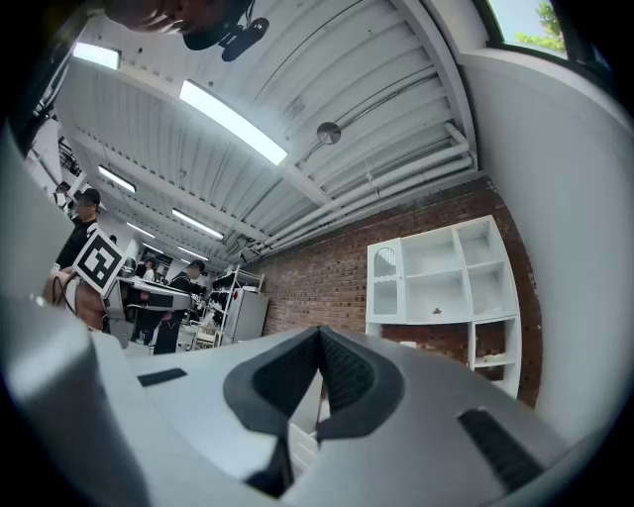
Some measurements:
Prompt: Please determine whether the surface at x=281, y=314 is closer to the camera than the surface at x=426, y=288. Write 1 for yes and 0 for no.
Response: 0

Prompt: Find out if the surface at x=259, y=151 is farther than 2 m from the camera
Write 1 for yes and 0 for no.
Response: 0

Prompt: How far from the surface at x=259, y=151 is the surface at x=257, y=230? Tell me briefly.
Response: Somewhere around 2.25 m.

Prompt: The surface at x=198, y=334 further away than the surface at x=233, y=238? Write 1 for yes and 0 for no.
Response: 0

